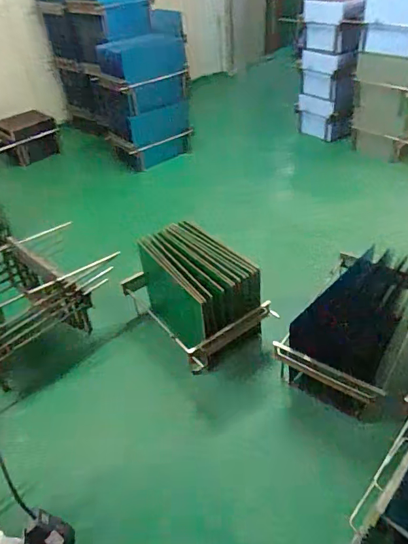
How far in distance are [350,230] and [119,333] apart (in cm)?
157.0

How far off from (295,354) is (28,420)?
3.610 ft

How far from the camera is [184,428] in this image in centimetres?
172.6

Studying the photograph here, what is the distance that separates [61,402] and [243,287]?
2.960 feet

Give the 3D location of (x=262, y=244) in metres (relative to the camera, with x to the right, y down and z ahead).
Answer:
(0.377, -0.175, 2.707)

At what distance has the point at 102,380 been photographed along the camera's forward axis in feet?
6.020

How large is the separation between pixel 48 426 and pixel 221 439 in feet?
2.293

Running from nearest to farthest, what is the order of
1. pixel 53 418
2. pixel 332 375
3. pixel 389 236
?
pixel 332 375 < pixel 53 418 < pixel 389 236

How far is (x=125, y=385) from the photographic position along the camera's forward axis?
183.2cm

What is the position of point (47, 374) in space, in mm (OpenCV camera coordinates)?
(-681, 448, 1828)

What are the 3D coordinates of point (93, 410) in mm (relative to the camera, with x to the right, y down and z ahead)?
(-460, 577, 1753)

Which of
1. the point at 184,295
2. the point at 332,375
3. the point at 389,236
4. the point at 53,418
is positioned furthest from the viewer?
the point at 389,236

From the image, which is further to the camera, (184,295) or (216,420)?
(184,295)

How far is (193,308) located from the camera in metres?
1.902

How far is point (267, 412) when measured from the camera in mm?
1728

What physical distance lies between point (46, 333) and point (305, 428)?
1150mm

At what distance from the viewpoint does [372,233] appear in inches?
100.55

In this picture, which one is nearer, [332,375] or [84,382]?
[332,375]

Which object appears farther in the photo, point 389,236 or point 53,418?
point 389,236

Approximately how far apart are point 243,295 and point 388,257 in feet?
2.151

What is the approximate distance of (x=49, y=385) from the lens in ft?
5.920

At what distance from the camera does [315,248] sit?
8.346 feet

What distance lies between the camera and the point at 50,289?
1.768 m
